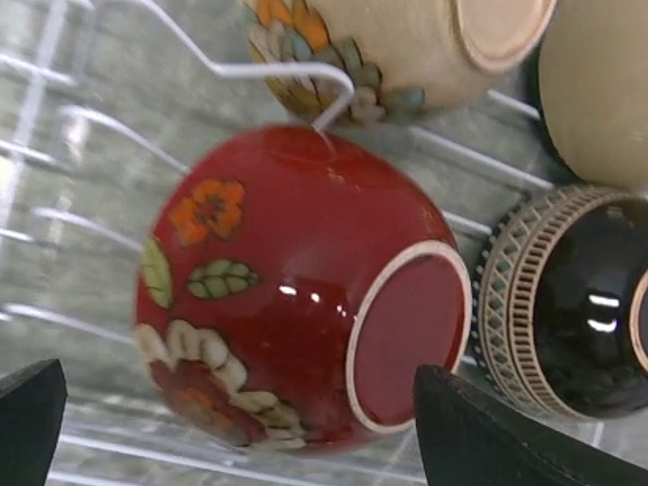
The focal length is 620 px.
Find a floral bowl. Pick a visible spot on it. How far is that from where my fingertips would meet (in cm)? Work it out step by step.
Where the fingertips would meet: at (234, 379), depth ≈ 14.9 cm
Floral bowl: at (386, 8), depth ≈ 17.3 cm
Forward = object depth - fingertip depth = 17.3 - 14.9 = 2.4 cm
Right of the fingertips ≈ 4.2 cm
Down from the fingertips ≈ -10.1 cm
Straight-line distance = √(forward² + right² + down²) = √(2.4² + 4.2² + (-10.1)²) = 11.2 cm
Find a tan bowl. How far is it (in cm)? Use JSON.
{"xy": [637, 71], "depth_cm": 24.7}
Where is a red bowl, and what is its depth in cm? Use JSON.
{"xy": [276, 306], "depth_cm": 16.4}
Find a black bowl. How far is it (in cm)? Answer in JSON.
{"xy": [598, 306], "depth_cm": 23.9}
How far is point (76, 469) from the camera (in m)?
0.267
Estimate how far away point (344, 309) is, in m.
0.162
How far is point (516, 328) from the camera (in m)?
0.258
